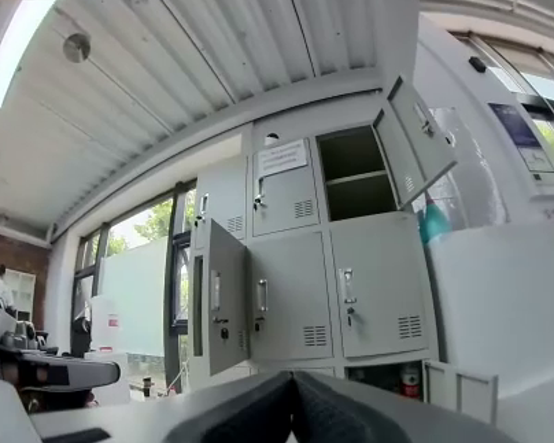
Work out whether point column 332, row 225 or the closed door seen at column 379, row 290 is the more distant one.
Answer: Point column 332, row 225 sits farther back.
which is deeper point column 432, row 178 or point column 107, row 316
Answer: Point column 107, row 316 sits farther back.
Estimate the camera's range to point column 284, row 106.
Answer: Point column 284, row 106 sits about 170.7cm away.
Which one's further back, point column 384, row 218 or point column 177, row 242?
Answer: Point column 177, row 242 is the more distant one.
please estimate depth for point column 210, row 251
Answer: 54.2cm.
How long would a straight line from the closed door seen at column 379, row 290 to point column 177, row 242 be?
Answer: Best guess: 190.1cm.
